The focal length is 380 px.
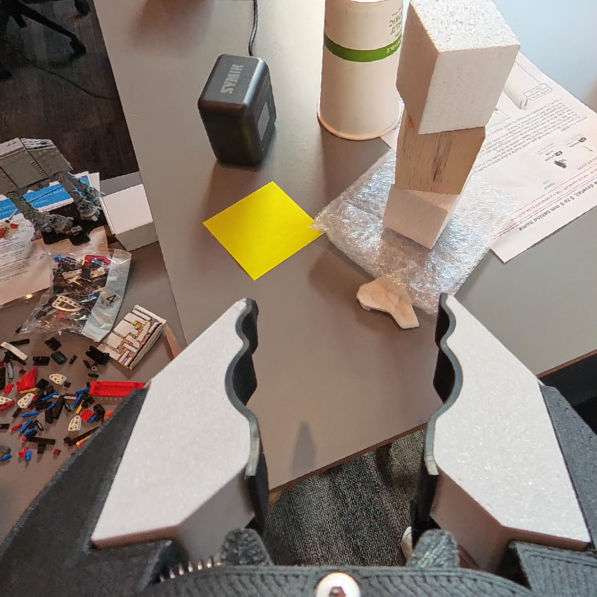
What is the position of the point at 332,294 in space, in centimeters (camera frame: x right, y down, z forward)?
(3.0, -0.1, 31.1)

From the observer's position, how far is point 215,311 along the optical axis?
314 mm

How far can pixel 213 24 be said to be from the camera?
50.5cm

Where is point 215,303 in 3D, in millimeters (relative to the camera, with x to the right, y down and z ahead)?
(-64, 6, 318)

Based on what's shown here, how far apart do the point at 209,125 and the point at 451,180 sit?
213 millimetres

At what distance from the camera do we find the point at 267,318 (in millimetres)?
307

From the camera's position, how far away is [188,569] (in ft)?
0.213

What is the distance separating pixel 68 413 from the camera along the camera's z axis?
2.206 ft

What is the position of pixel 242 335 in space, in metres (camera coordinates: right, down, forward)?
(-0.015, 0.011, 0.112)

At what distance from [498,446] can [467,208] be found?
310 millimetres

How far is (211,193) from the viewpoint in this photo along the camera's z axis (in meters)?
0.375

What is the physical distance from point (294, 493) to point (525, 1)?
123.0 centimetres

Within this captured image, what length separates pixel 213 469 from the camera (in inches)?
2.82

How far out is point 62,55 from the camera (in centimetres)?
235.2

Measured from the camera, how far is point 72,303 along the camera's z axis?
0.726 m
